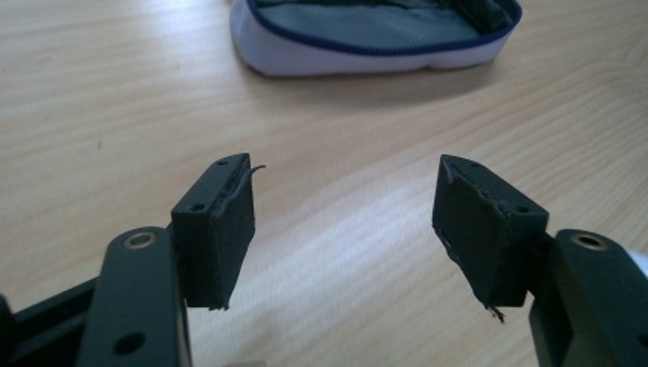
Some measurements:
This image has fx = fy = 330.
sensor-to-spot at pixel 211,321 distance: 14 centimetres.
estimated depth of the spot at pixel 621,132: 25 centimetres.
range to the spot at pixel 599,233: 19 centimetres.
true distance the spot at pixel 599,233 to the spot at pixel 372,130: 15 centimetres.
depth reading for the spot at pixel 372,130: 22 centimetres.
